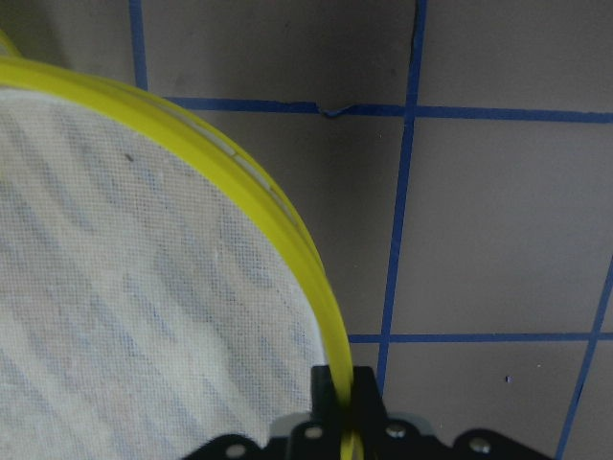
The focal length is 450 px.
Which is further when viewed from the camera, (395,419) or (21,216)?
(21,216)

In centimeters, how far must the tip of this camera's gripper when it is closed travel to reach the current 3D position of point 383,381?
32.6

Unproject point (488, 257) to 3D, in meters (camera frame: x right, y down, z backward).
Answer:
(0.171, 0.026, -0.424)

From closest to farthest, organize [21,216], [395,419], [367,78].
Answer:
[395,419] → [21,216] → [367,78]

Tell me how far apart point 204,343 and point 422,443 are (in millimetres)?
127

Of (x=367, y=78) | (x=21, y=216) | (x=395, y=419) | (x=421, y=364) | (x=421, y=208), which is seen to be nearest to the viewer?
(x=395, y=419)

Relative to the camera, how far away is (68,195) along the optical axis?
0.19 meters

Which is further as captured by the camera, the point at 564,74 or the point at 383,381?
the point at 383,381

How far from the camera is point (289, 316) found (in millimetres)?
189

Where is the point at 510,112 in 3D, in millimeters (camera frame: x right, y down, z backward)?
(172, -100, -380)

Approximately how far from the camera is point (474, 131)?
383 mm

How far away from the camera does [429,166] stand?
0.39 m

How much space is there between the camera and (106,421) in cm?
22.1

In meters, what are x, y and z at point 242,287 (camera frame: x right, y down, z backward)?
(-0.029, 0.025, -0.195)

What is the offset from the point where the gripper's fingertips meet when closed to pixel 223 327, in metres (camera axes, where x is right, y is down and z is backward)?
(-0.051, -0.013, -0.044)

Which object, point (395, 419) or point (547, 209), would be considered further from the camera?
point (547, 209)

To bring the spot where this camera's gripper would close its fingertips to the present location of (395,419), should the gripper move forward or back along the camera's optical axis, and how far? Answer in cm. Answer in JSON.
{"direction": "back", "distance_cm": 4.3}

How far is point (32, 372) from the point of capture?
0.22 meters

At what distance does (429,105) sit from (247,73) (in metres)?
0.15

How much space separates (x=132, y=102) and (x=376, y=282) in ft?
1.08

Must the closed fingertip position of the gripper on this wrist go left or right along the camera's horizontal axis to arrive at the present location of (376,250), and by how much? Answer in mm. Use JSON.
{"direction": "right", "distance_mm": 52}

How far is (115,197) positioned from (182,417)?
0.11m

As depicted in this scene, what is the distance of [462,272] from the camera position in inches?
16.81

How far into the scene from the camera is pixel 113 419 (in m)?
0.22

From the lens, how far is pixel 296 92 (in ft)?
1.18

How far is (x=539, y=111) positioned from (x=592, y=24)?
0.253 ft
